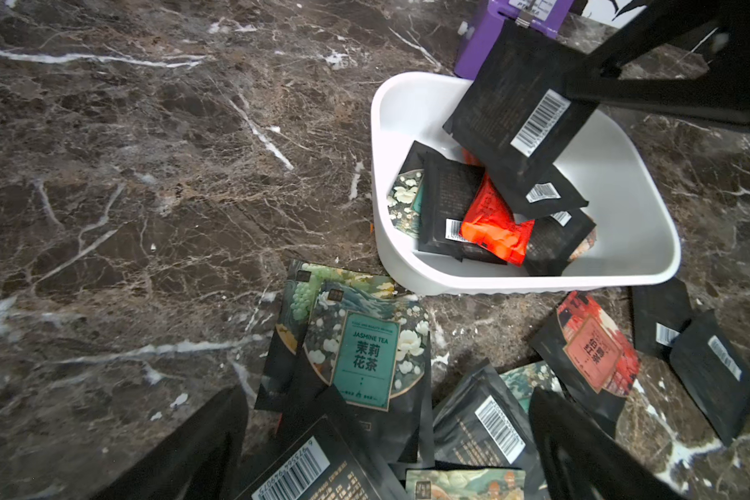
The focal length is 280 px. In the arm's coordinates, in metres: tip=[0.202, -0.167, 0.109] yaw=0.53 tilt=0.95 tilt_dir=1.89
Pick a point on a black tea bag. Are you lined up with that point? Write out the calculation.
Black tea bag: at (661, 307)
Where the gripper would land if lowered vertically: (358, 396)
Error right in the picture ≈ 0.291 m
Error up in the picture ≈ 0.068 m
Picture right, in the arm's axes = (cos(yaw), sin(yaw)) = (cos(0.53), sin(0.53)) = (0.863, 0.506)
Picture up, in the arm's axes = (-sin(yaw), cos(yaw)) = (-0.506, 0.863)
Move = error right × picture right + error up × picture up = 0.291 × (0.863, 0.506) + 0.068 × (-0.506, 0.863) = (0.217, 0.206) m
Goal = tip + move = (0.202, -0.167) + (0.217, 0.206) = (0.419, 0.039) m
Length of the move = √(0.217² + 0.206²) = 0.299 m
Lined up (within 0.02 m)? 0.299 ≥ 0.02, so no
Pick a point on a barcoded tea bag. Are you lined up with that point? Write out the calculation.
Barcoded tea bag: at (723, 385)
Where the gripper would land if lowered vertically: (358, 396)
Error right in the picture ≈ 0.330 m
Error up in the picture ≈ 0.004 m
Picture right, in the arm's axes = (cos(yaw), sin(yaw)) = (cos(0.53), sin(0.53)) = (0.863, 0.506)
Picture up, in the arm's axes = (-sin(yaw), cos(yaw)) = (-0.506, 0.863)
Move = error right × picture right + error up × picture up = 0.330 × (0.863, 0.506) + 0.004 × (-0.506, 0.863) = (0.283, 0.170) m
Goal = tip + move = (0.202, -0.167) + (0.283, 0.170) = (0.485, 0.003) m
Length of the move = √(0.283² + 0.170²) = 0.330 m
Lined up (within 0.02 m)? 0.330 ≥ 0.02, so no
